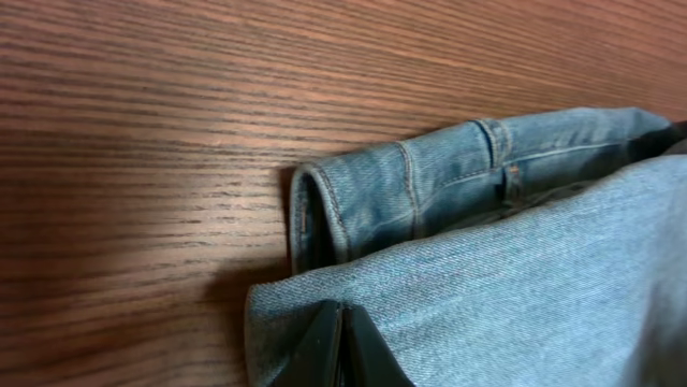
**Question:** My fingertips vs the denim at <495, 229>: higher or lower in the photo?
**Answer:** Lower.

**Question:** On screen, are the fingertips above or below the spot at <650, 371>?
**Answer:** Above.

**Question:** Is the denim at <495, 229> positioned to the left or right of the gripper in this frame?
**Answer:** Right.

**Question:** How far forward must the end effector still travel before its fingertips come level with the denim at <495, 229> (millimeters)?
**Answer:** 40mm.

